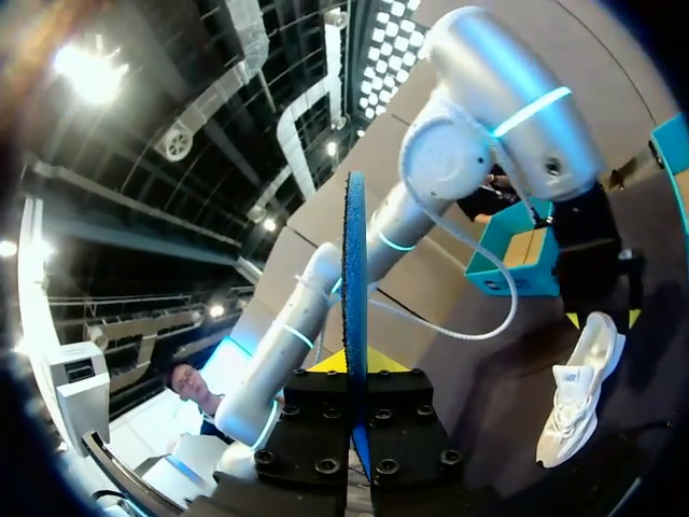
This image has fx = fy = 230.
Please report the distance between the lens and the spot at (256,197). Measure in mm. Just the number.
5708

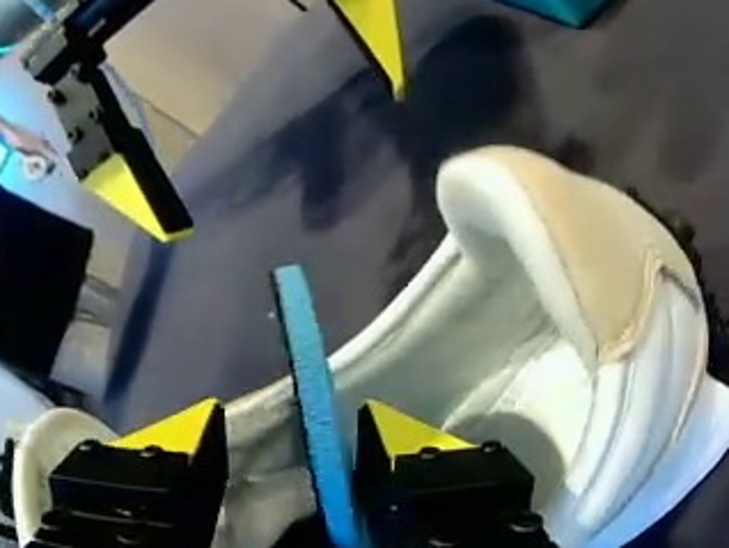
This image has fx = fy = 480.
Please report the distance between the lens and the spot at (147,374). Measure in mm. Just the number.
476

